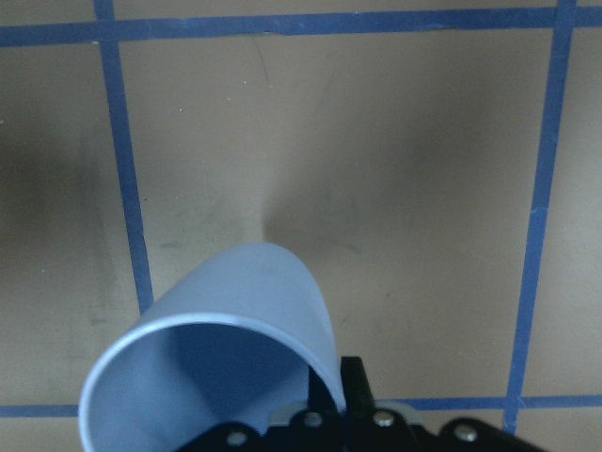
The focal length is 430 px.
> Give me the range from the camera to the spot at column 546, row 161.
9.5 inches
> I'm checking: the spot at column 149, row 395 further than 10 inches from the camera? (yes/no)
no
> The spot at column 122, row 404 or the spot at column 49, row 282, farther from camera?
the spot at column 49, row 282
> How far is it from the spot at column 500, row 328 over to the spot at column 149, row 395?
8.4 inches
> How far does the spot at column 81, row 208 lie from the point of view of this shot?
9.9 inches
> Please compute the straight-line distance between the spot at column 546, row 161 and the spot at column 81, row 208.
10.4 inches
